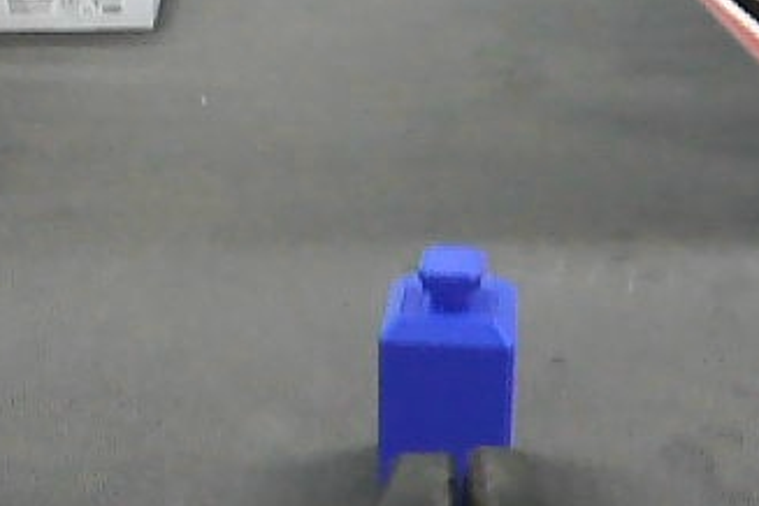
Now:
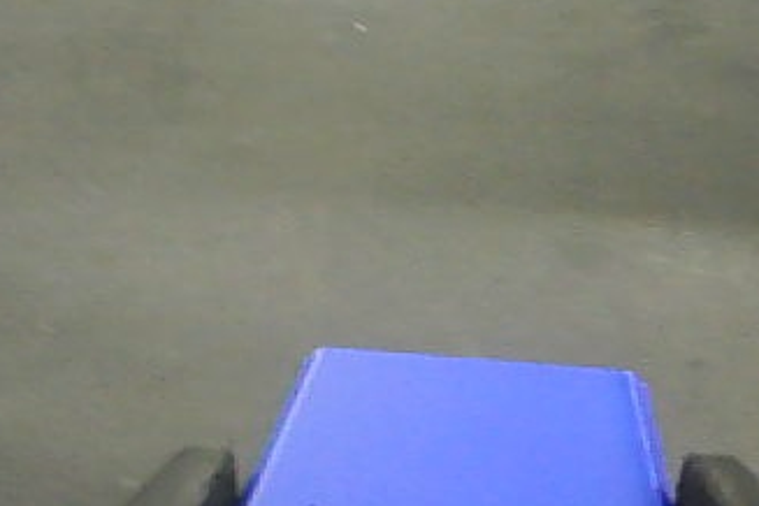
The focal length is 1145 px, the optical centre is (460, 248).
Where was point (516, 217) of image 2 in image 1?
[365, 248]
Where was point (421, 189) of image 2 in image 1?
[265, 231]
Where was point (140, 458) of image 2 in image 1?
out of view
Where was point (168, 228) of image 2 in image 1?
out of view
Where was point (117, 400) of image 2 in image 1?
out of view
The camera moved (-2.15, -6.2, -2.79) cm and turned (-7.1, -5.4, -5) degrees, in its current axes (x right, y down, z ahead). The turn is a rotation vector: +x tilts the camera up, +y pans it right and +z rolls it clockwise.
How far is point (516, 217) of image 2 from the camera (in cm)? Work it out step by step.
In image 1: (365, 248)
Lens distortion: small
Without the rotation = (365, 248) rotated by (7.1, 5.4, 5) degrees = (479, 102)
Parallax in y = 102 - 217 = -115 px
Pixels from centre = 102 - 248 = -146 px
Depth = (focal length * move down - pixels from centre * move ahead) / parallax = (1145 * (-6.2) - (-146) * (-2.79)) / (-115) = (-7099 - 407.34) / (-115) = -7506.34 / (-115) = 65.3 cm
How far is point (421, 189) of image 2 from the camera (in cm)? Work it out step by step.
In image 1: (265, 231)
Lens distortion: small
Without the rotation = (265, 231) rotated by (7.1, 5.4, 5) degrees = (382, 77)
Parallax in y = 77 - 189 = -112 px
Pixels from centre = 77 - 248 = -171 px
Depth = (focal length * move down - pixels from centre * move ahead) / parallax = (1145 * (-6.2) - (-171) * (-2.79)) / (-112) = (-7099 - 477.09) / (-112) = -7576.09 / (-112) = 67.6 cm
